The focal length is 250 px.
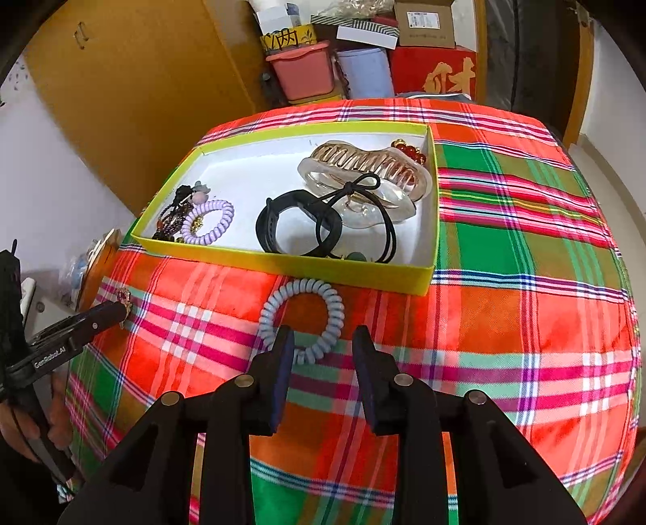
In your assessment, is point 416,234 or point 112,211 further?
point 112,211

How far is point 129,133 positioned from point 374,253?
95.5 cm

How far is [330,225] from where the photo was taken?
16.7cm

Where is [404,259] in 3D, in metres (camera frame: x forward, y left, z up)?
(0.157, -0.054, 0.008)

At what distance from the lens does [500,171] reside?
17.6cm

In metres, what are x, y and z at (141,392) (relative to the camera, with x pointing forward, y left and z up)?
(0.148, 0.150, -0.101)

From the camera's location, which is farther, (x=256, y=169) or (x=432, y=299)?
(x=256, y=169)

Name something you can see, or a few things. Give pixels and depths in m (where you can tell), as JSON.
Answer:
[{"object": "yellow tray", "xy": [355, 275], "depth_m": 0.141}, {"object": "thin black elastic", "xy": [384, 225]}, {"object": "grey coil tie", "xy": [300, 318]}, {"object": "lilac coil", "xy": [208, 222], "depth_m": 0.224}, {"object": "black band", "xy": [298, 222]}]

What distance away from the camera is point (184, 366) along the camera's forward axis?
0.15 meters

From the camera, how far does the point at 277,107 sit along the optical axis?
74.0 centimetres

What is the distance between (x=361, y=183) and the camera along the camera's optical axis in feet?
0.45

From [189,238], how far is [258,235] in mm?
89

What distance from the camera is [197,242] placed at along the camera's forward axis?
203 mm

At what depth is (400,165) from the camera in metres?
0.14

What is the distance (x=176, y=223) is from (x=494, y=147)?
0.35 metres

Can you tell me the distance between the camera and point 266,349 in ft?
0.48

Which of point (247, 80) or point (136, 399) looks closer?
point (136, 399)

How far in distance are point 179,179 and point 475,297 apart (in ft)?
1.06
